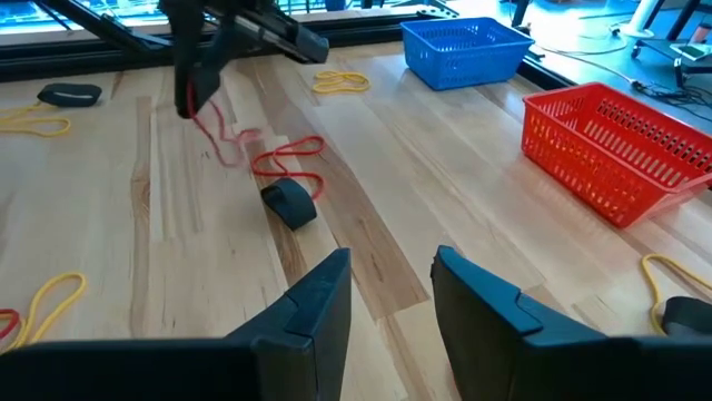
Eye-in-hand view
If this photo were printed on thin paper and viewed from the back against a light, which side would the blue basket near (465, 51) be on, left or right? left
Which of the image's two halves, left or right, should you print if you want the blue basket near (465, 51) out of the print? left
